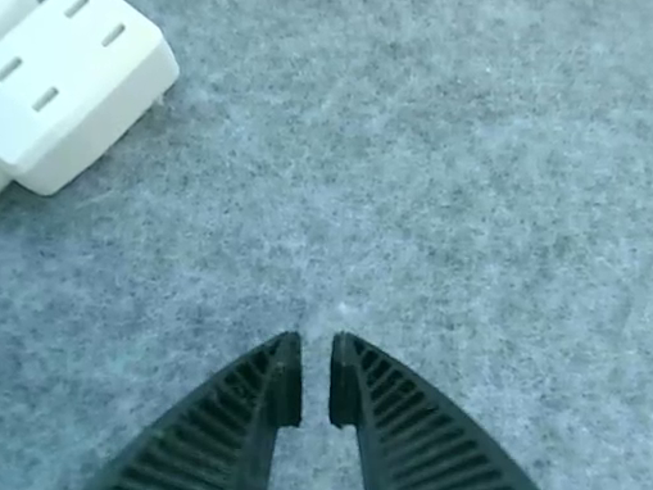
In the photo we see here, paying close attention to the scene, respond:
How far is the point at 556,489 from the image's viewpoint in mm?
131

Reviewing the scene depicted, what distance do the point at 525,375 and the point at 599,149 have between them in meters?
0.064

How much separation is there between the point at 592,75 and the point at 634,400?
8.7 cm

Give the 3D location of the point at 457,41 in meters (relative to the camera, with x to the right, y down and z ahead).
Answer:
(0.036, -0.057, 0.159)

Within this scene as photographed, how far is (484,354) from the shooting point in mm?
138

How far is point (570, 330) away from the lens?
0.140 m

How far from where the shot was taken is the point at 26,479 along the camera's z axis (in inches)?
5.15

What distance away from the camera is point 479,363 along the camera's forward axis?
0.138 metres

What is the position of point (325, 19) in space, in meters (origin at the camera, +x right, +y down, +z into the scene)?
(0.000, -0.063, 0.160)

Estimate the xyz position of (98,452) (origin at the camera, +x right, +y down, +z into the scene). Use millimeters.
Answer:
(-51, 46, 132)

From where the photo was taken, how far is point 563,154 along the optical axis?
152mm

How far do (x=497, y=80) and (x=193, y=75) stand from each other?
82 millimetres

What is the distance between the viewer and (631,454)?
5.26 inches

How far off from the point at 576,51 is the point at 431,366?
0.097 m

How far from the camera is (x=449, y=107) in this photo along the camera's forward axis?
154mm

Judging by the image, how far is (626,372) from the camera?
0.138 meters
